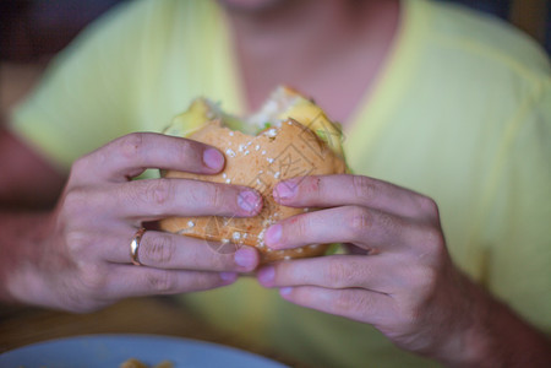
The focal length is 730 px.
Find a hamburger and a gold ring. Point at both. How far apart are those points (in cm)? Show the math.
Hamburger: pixel (258, 163), depth ~ 40.4 cm
Gold ring: pixel (136, 247), depth ~ 40.5 cm
Offset across the image ~ 8.2 cm
Depth offset = 40.5 - 40.4 = 0.1 cm
Total distance = sqrt(offset across the image**2 + depth offset**2) = sqrt(8.2**2 + 0.1**2) = 8.2 cm
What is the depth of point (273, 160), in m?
0.404
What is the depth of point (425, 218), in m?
0.409
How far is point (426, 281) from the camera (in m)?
0.409
